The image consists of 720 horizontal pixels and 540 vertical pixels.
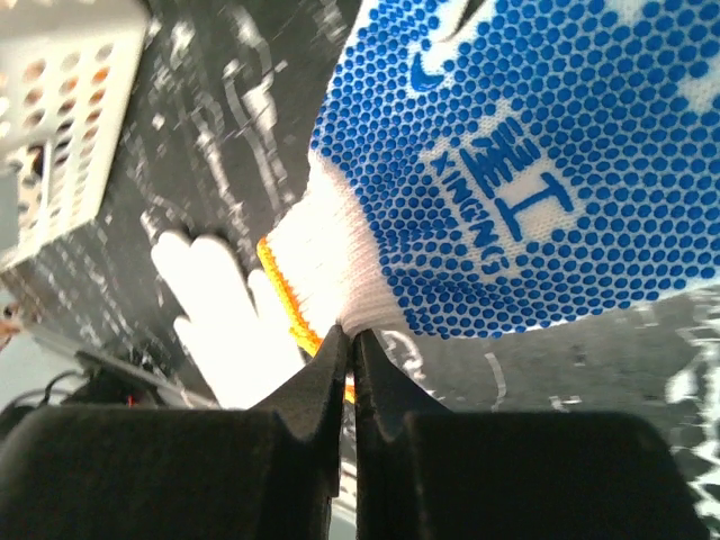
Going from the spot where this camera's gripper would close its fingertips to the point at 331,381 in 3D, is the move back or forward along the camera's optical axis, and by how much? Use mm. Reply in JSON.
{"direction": "back", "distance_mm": 58}

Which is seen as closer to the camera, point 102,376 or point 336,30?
point 336,30

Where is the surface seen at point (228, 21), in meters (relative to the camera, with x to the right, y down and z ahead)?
(-0.052, -0.100, 0.173)

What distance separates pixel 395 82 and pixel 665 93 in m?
0.071

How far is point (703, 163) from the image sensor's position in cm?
11.0

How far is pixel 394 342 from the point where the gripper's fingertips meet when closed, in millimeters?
79

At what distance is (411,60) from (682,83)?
70mm

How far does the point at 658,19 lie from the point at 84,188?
11.78 inches

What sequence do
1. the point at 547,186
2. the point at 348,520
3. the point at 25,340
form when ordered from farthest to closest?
the point at 25,340
the point at 348,520
the point at 547,186

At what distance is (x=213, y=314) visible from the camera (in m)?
0.320

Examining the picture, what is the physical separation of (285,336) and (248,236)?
0.235ft

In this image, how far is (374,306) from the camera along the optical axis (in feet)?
0.452

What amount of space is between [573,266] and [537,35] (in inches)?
2.49

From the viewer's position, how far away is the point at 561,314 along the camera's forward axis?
0.132 m

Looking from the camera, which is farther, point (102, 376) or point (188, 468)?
point (102, 376)

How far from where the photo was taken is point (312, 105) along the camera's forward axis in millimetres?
173

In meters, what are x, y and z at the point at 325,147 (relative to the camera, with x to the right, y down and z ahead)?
(-0.012, -0.042, 0.147)

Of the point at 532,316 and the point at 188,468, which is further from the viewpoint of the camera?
the point at 532,316

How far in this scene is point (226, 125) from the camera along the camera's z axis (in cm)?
20.6

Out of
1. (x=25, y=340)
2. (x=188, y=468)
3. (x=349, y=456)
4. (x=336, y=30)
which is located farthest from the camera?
(x=25, y=340)

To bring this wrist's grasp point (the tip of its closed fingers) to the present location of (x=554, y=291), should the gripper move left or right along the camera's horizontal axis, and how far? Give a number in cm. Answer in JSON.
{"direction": "right", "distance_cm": 6.0}

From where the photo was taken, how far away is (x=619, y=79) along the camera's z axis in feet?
0.360

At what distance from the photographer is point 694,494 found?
172mm

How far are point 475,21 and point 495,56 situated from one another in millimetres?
11

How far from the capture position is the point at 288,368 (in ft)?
0.991

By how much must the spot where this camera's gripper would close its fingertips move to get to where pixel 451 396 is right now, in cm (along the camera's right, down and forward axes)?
(4.8, 4.2, 7.3)

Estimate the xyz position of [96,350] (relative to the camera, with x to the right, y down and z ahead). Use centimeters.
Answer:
(-34.9, 10.0, 57.6)
